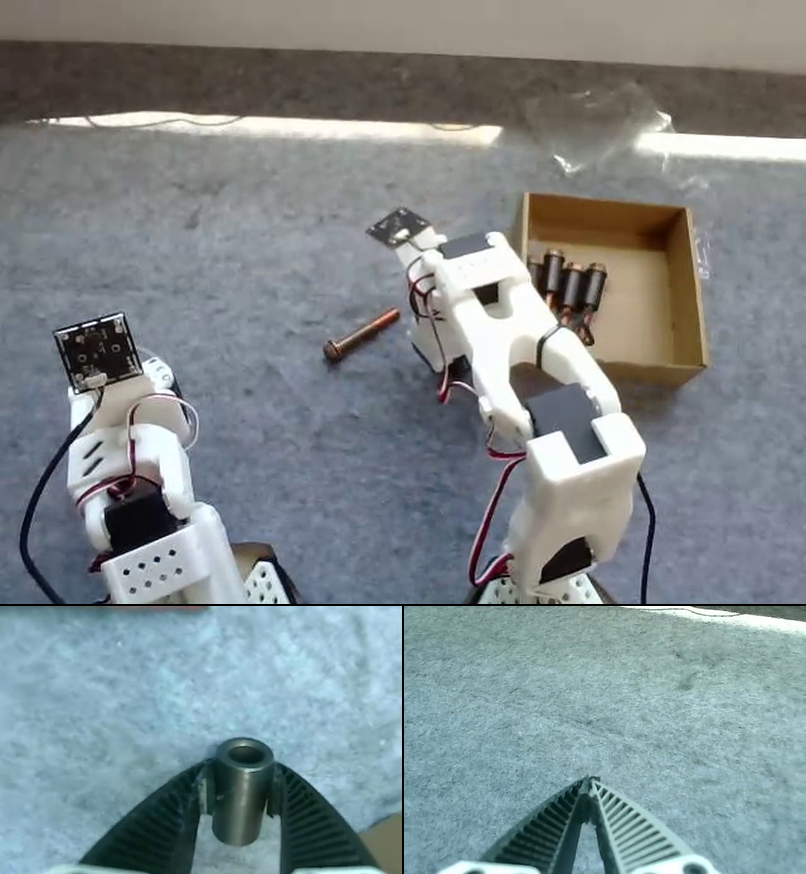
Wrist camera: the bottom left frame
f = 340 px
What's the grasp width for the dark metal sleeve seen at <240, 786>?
0.7in
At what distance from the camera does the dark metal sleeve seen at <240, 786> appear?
4.1in
